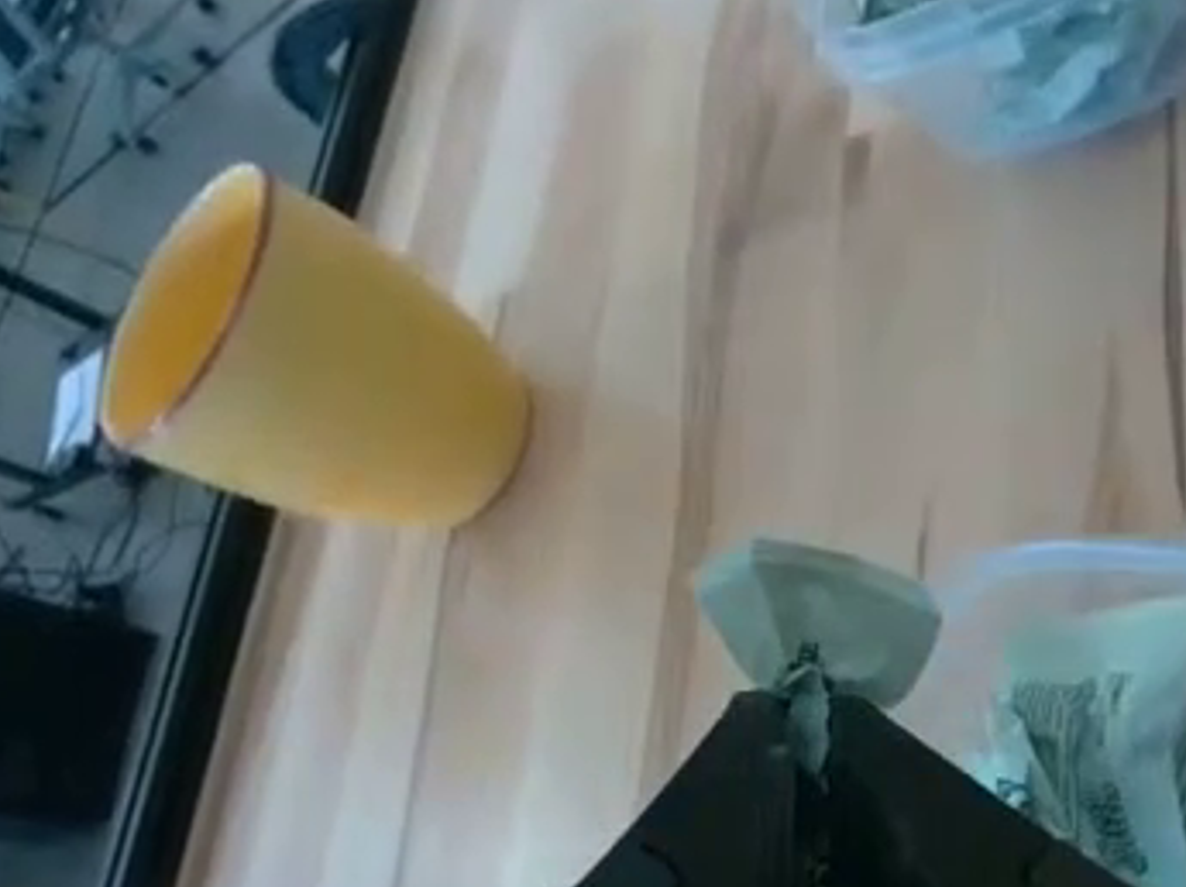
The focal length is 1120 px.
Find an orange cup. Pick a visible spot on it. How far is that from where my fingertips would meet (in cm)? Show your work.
Where the fingertips would meet: at (807, 745), depth ~ 11.0 cm
Orange cup: at (307, 383), depth ~ 29.1 cm
Ahead = object depth - fingertip depth = 29.1 - 11.0 = 18.1 cm
Right of the fingertips ~ -11.4 cm
Down from the fingertips ~ -6.3 cm
Total distance = sqrt(ahead**2 + right**2 + down**2) = sqrt(18.1**2 + (-11.4)**2 + (-6.3)**2) = 22.3 cm
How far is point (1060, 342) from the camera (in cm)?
23.7
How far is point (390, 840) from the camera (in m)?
0.330
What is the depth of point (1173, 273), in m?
0.224
